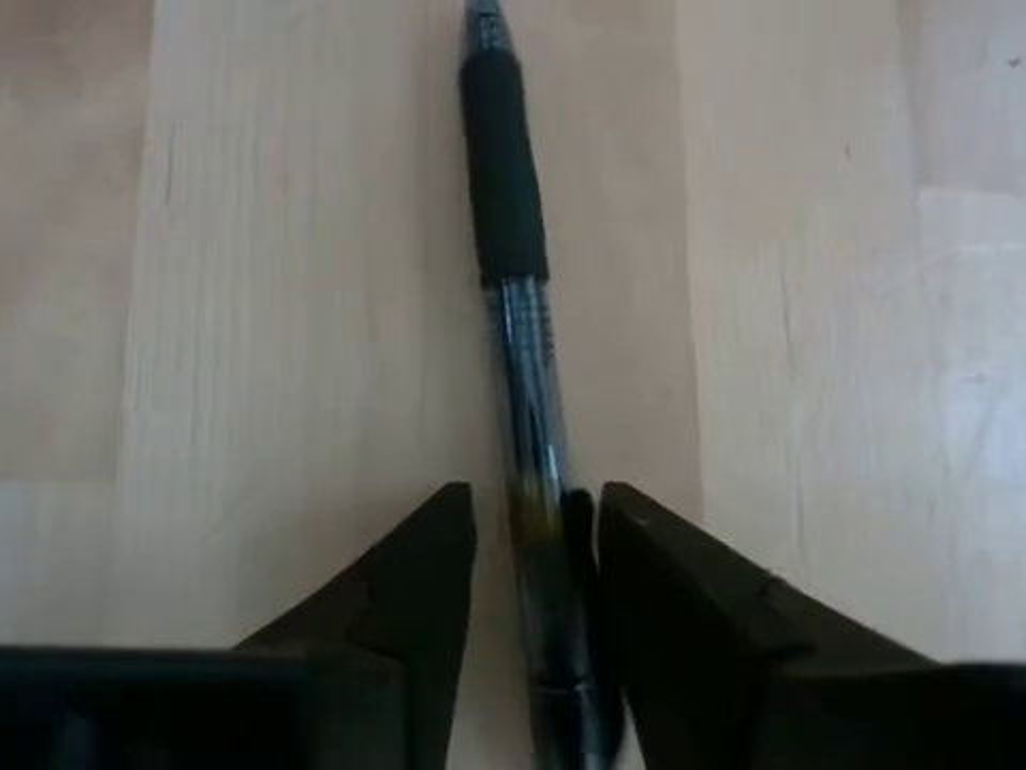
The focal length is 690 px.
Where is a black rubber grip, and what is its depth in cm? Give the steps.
Location: (507, 199)
Endpoints: (488, 51), (514, 277)
Apparent span = sqrt((514 - 488)^2 + (277 - 51)^2) = 227 px
Actual span: about 3.3 cm
Distance = focal length * actual span / apparent span = 690 * 3.3 / 227 = 10.0 cm
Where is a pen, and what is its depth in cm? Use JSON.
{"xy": [569, 704], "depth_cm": 8.7}
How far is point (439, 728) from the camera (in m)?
0.075
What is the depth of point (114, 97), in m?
0.097
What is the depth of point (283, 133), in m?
0.100
